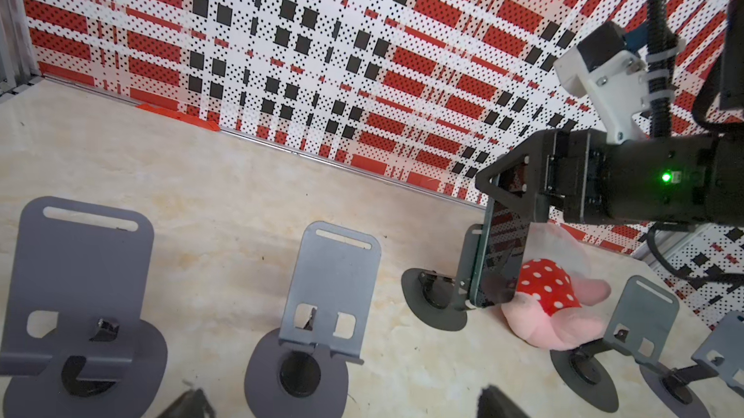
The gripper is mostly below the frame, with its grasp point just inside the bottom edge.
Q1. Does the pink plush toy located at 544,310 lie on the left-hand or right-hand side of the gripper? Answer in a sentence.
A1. With respect to the fingers, the pink plush toy located at 544,310 is located on the right.

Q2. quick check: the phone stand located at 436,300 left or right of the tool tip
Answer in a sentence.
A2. From the hand's current position, the phone stand located at 436,300 is to the right.

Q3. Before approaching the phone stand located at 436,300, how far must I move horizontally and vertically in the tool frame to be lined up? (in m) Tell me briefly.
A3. It's 0.113 metres right and 0.157 metres down.

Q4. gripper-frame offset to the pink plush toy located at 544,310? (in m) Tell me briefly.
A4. Shift 0.227 metres right, 0.156 metres down and 0.218 metres forward.

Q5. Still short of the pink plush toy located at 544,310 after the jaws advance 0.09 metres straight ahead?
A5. yes

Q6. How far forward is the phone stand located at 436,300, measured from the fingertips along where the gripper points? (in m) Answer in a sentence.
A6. Along where the gripper points, the separation between its tips and the phone stand located at 436,300 is 0.237 metres.

